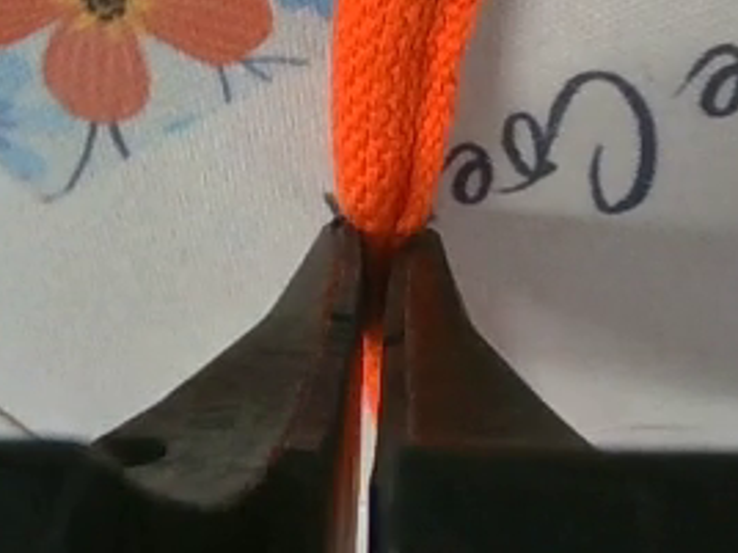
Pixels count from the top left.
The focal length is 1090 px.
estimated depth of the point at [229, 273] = 16.3 cm
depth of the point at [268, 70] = 13.5 cm
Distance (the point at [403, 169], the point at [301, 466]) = 6.3 cm
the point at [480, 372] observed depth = 9.5 cm
